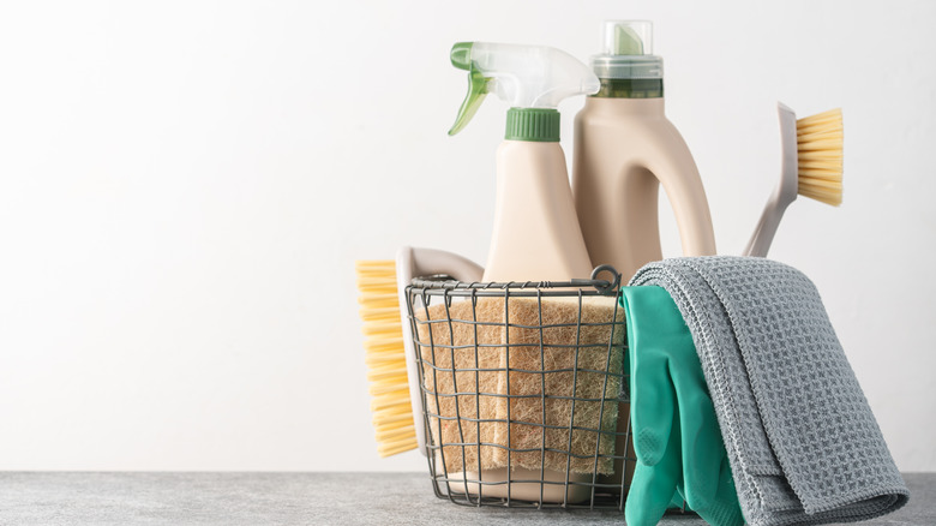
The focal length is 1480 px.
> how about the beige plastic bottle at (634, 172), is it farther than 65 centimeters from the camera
yes
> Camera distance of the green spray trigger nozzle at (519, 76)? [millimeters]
It's roughly 880 millimeters from the lens.
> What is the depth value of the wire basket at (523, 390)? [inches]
Approximately 32.5 inches.
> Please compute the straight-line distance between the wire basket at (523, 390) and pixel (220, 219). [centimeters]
Roughly 42.6 centimeters in a straight line.
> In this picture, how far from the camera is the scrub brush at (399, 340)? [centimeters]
I'd say 93.3 centimeters.
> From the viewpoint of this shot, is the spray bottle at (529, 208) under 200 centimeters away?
yes
